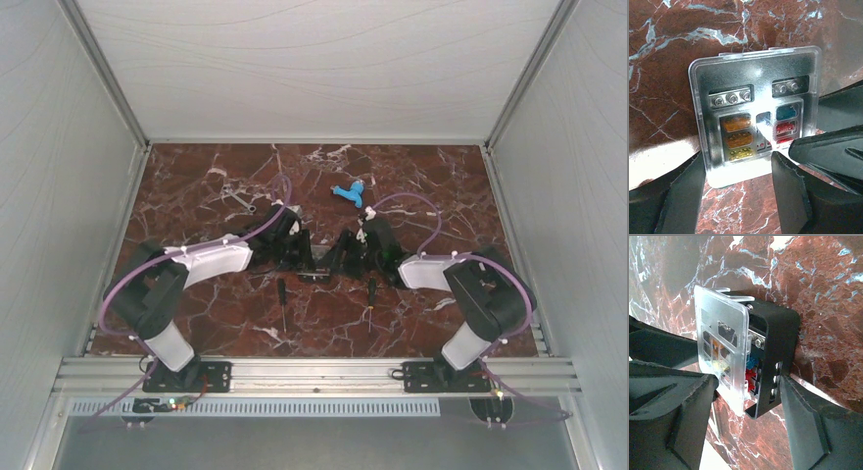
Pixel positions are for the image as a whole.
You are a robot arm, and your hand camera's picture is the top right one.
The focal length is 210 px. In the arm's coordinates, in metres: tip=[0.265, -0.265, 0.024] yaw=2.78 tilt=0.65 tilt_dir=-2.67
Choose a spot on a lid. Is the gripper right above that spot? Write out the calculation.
Lid: pixel (755, 106)
Where the gripper would land: (731, 153)
Error right in the picture ≈ 0.016 m
Error up in the picture ≈ 0.035 m
Picture right, in the arm's axes = (cos(yaw), sin(yaw)) = (cos(2.78), sin(2.78)) = (-0.935, 0.354)
Picture up, in the arm's axes = (-sin(yaw), cos(yaw)) = (-0.354, -0.935)
Move = error right × picture right + error up × picture up = 0.016 × (-0.935, 0.354) + 0.035 × (-0.354, -0.935) = (-0.027, -0.027) m
Goal = tip + move = (0.265, -0.265) + (-0.027, -0.027) = (0.238, -0.292) m
Length of the move = √((-0.027)² + (-0.027)²) = 0.038 m
Lined up (within 0.02 m)? 0.038 ≥ 0.02, so no
